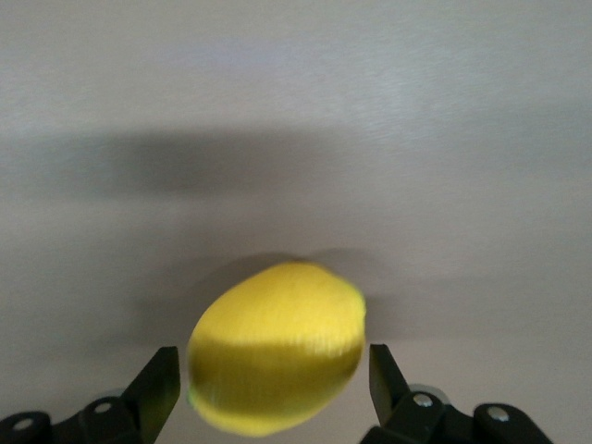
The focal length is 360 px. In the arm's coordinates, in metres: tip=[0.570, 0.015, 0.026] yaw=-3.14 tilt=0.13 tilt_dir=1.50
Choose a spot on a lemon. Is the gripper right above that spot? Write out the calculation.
Lemon: pixel (276, 359)
Spot straight below the gripper: (274, 353)
Offset right in the image ≈ 0.003 m
Offset up in the image ≈ 0.013 m
Image right, in the arm's axes = (cos(yaw), sin(yaw)) = (cos(-3.14), sin(-3.14)) = (-1.000, -0.002)
Image up, in the arm's axes = (-sin(yaw), cos(yaw)) = (0.002, -1.000)
Move = offset right × image right + offset up × image up = 0.003 × (-1.000, -0.002) + 0.013 × (0.002, -1.000) = (-0.003, -0.013) m
Target = tip + move = (0.570, 0.015) + (-0.003, -0.013) = (0.567, 0.002) m
Distance to move = √((-0.003)² + (-0.013)²) = 0.013 m
Lined up (within 0.02 m)? 0.013 < 0.02, so yes
